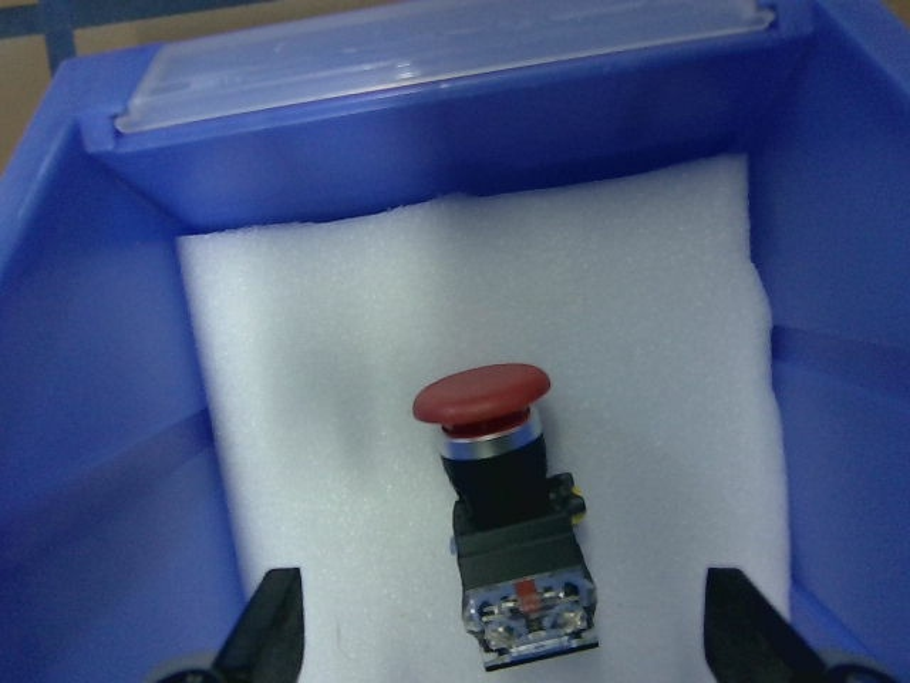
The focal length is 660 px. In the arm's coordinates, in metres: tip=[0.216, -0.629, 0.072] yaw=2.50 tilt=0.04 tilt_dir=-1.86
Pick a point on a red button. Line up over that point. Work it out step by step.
Red button: pixel (478, 401)
Where the gripper would land: (506, 554)
Gap right in the image: about -0.007 m
Gap up in the image: about 0.042 m
Image right, in the arm's axes = (cos(yaw), sin(yaw)) = (cos(2.50), sin(2.50)) = (-0.801, 0.598)
Image up, in the arm's axes = (-sin(yaw), cos(yaw)) = (-0.598, -0.801)
Move = gap right * image right + gap up * image up = -0.007 * (-0.801, 0.598) + 0.042 * (-0.598, -0.801) = (-0.020, -0.038) m
Target = tip + move = (0.216, -0.629) + (-0.020, -0.038) = (0.196, -0.667) m
Length of the move = sqrt((-0.020)^2 + (-0.038)^2) = 0.043 m
Lined up already (within 0.02 m)? 0.043 >= 0.02, so no
